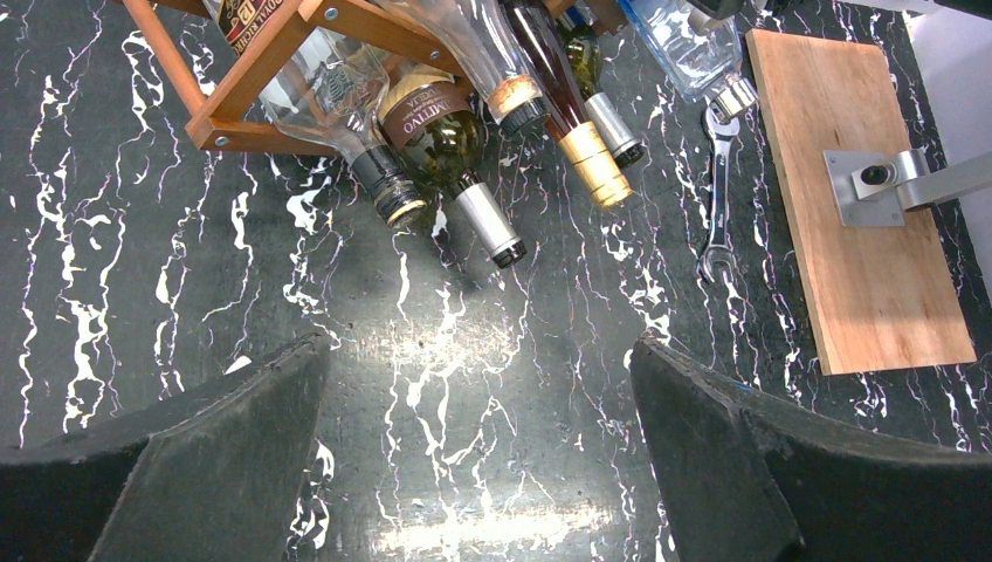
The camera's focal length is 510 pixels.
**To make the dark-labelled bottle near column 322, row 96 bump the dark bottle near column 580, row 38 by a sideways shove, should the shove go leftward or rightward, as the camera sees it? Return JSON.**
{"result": "rightward"}

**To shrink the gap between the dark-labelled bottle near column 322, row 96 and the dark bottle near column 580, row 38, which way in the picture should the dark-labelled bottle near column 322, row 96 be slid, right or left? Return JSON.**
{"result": "right"}

